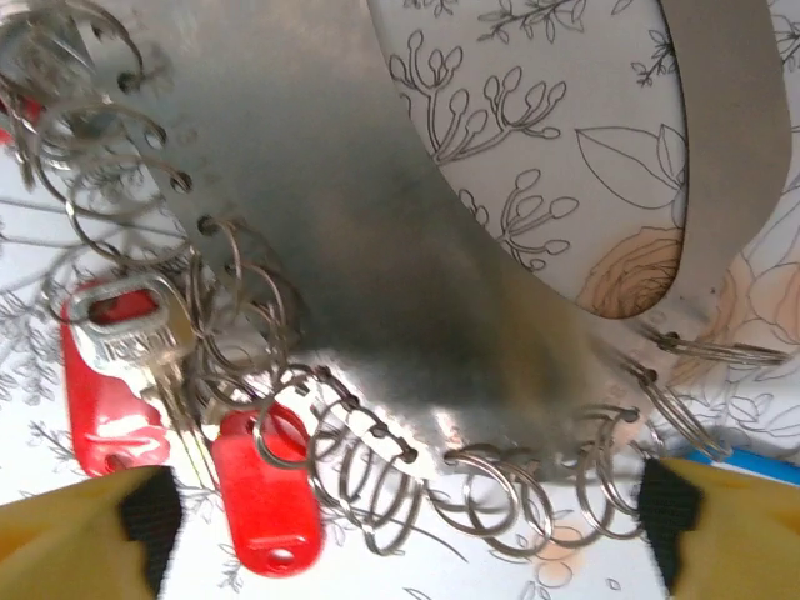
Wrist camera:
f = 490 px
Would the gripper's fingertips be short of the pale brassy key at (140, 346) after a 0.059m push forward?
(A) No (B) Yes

(A) No

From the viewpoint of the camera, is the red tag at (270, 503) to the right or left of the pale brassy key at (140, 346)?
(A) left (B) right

(B) right

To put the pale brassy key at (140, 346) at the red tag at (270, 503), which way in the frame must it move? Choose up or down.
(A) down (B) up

(A) down

